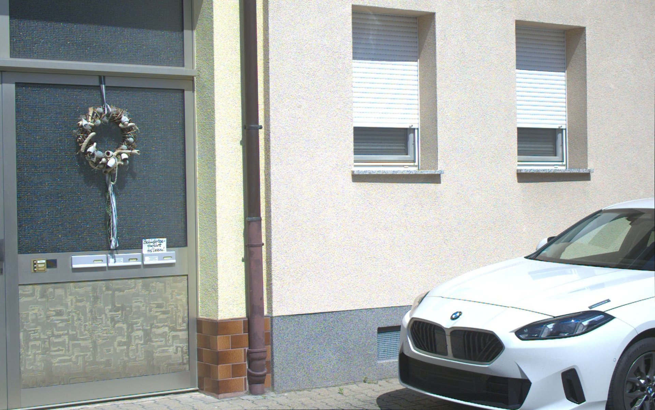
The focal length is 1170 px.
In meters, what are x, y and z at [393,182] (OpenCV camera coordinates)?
(0.53, -0.14, 9.14)

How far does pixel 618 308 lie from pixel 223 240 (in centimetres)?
289

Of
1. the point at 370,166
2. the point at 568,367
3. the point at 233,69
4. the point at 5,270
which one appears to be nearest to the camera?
the point at 568,367

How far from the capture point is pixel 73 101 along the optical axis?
8.09 m

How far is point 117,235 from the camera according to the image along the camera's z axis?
27.0 feet

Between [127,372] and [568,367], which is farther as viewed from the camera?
[127,372]

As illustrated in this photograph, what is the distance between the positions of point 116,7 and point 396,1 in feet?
7.29

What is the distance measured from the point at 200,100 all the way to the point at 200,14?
624 mm

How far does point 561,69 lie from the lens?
10523mm

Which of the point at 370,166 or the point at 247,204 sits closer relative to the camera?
the point at 247,204

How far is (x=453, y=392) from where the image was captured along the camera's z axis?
24.0 feet

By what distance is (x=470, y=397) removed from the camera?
715 centimetres

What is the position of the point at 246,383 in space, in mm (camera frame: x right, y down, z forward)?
(-570, 1310, 8440)

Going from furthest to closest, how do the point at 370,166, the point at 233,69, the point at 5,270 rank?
the point at 370,166 > the point at 233,69 > the point at 5,270

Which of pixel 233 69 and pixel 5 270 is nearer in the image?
pixel 5 270

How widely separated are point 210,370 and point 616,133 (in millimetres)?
4369

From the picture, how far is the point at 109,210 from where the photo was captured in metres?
8.22

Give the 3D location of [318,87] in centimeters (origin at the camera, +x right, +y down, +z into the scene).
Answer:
(-5, -84, 874)

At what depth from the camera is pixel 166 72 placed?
846 cm

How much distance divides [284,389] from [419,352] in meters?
1.38

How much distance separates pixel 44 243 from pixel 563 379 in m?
3.58

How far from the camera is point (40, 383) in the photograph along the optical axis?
26.1 ft

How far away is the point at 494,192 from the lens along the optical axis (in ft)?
31.9
